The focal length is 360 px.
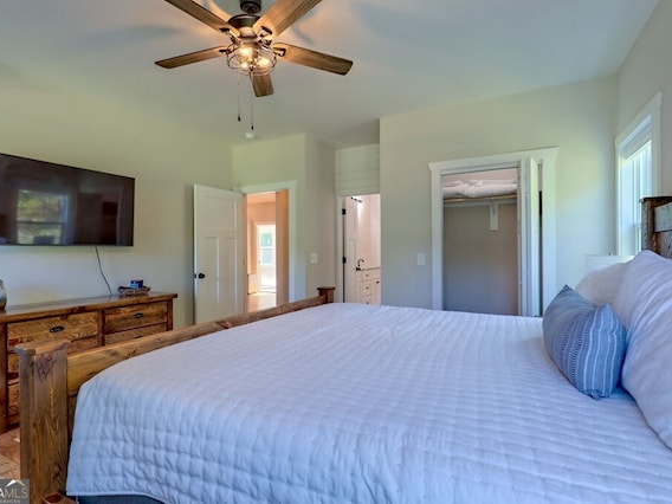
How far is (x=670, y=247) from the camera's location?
175 centimetres

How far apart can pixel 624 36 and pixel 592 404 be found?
2626 mm

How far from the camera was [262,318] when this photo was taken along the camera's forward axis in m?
2.15

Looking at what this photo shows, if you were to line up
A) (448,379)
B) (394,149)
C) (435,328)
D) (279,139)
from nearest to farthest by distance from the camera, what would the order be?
(448,379) → (435,328) → (394,149) → (279,139)

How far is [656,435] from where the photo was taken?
2.49ft

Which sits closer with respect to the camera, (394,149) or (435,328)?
(435,328)

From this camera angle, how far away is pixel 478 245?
15.5 feet

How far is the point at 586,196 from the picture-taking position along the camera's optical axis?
3048mm

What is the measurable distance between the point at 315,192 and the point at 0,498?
3752 mm

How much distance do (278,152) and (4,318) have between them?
3.15 metres

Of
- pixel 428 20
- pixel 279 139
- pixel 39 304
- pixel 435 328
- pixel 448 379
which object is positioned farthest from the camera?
pixel 279 139

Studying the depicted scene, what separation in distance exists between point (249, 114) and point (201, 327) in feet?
8.68

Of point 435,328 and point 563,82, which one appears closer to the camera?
point 435,328

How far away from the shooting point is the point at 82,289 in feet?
10.5

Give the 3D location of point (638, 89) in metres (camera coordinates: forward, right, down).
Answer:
(2.39, 1.98, -1.06)

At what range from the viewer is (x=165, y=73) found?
2.86 m

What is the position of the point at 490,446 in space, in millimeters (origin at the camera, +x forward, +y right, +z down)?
(741, 314, 396)

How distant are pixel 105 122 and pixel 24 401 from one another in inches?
123

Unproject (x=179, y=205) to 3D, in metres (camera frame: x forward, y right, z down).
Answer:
(4.12, -1.79, -0.53)

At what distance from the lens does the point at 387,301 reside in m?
3.80

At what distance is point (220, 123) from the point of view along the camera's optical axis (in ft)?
13.0

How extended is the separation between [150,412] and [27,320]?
81.6 inches
